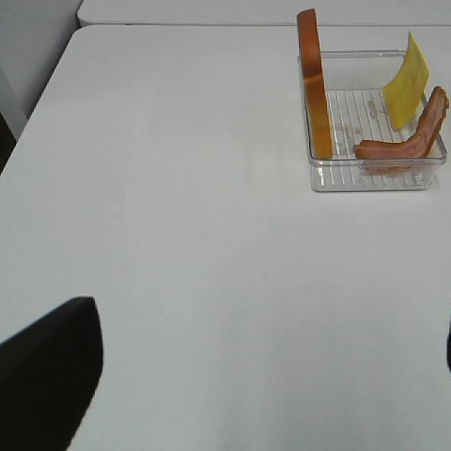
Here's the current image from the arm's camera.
- Does reaching the bacon strip seen at (417, 147) mean moving the hand left or right?
A. right
B. left
- A
- What is the projected distance from the fingertips to the bacon strip seen at (417, 147) along the approach direction?
A. 5.9 centimeters
B. 38.2 centimeters
C. 11.0 centimeters
D. 20.5 centimeters
- B
